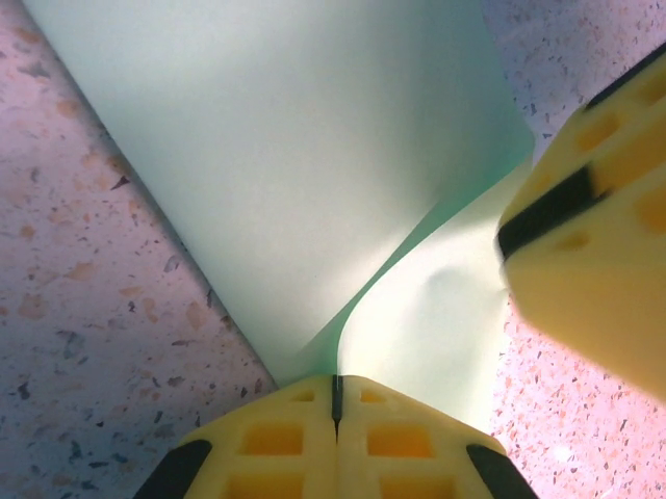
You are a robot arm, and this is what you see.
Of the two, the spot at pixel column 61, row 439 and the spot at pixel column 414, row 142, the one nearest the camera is the spot at pixel column 61, row 439.
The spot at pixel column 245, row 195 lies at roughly 3.2 inches from the camera.
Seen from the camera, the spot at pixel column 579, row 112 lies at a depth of 3.5 inches.
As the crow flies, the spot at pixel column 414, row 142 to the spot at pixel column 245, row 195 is 1.8 inches.
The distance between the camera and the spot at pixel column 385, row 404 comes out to 3.0 inches.
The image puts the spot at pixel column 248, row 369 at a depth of 3.4 inches.
